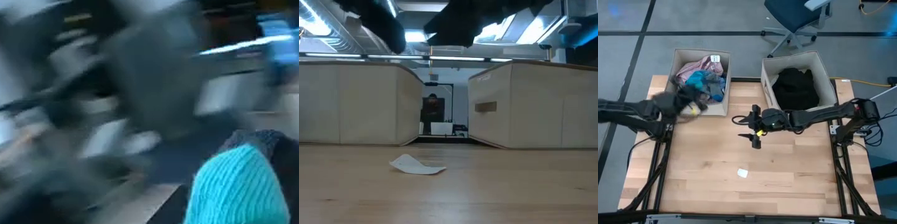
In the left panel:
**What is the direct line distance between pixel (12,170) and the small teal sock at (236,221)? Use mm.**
My estimate is 3108 millimetres.

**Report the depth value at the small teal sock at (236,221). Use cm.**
About 6.3 centimetres from the camera.

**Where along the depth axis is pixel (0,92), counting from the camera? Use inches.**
Roughly 133.8 inches from the viewpoint.

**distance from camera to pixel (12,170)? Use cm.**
Approximately 294.6 centimetres.

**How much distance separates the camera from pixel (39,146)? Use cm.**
That's 301.1 centimetres.

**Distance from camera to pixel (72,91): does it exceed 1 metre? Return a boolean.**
true

